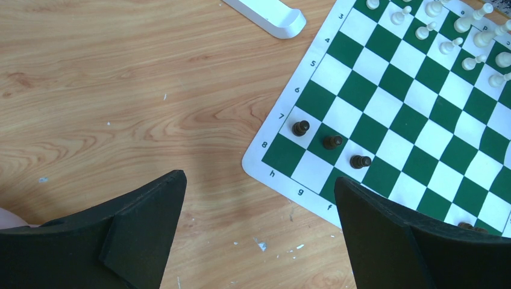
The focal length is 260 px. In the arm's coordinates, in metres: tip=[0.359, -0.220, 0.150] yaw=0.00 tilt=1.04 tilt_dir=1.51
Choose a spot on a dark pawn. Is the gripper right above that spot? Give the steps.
Dark pawn: pixel (361, 162)
Spot straight below the gripper: (245, 184)
Error right in the picture ≈ 0.121 m
Error up in the picture ≈ 0.026 m
Picture right, in the arm's axes = (cos(yaw), sin(yaw)) = (cos(0.00), sin(0.00)) = (1.000, 0.000)
Picture up, in the arm's axes = (-sin(yaw), cos(yaw)) = (0.000, 1.000)
Move = error right × picture right + error up × picture up = 0.121 × (1.000, 0.000) + 0.026 × (0.000, 1.000) = (0.121, 0.026) m
Target = tip + move = (0.359, -0.220) + (0.121, 0.026) = (0.480, -0.194) m
Length of the move = √(0.121² + 0.026²) = 0.124 m
Lined up (within 0.02 m)? 0.124 ≥ 0.02, so no
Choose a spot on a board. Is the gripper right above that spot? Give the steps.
Board: pixel (385, 93)
Spot straight below the gripper: (245, 184)
Error right in the picture ≈ 0.165 m
Error up in the picture ≈ 0.113 m
Picture right, in the arm's axes = (cos(yaw), sin(yaw)) = (cos(0.00), sin(0.00)) = (1.000, 0.000)
Picture up, in the arm's axes = (-sin(yaw), cos(yaw)) = (0.000, 1.000)
Move = error right × picture right + error up × picture up = 0.165 × (1.000, 0.000) + 0.113 × (0.000, 1.000) = (0.165, 0.113) m
Target = tip + move = (0.359, -0.220) + (0.165, 0.113) = (0.524, -0.107) m
Length of the move = √(0.165² + 0.113²) = 0.200 m
Lined up (within 0.02 m)? 0.200 ≥ 0.02, so no
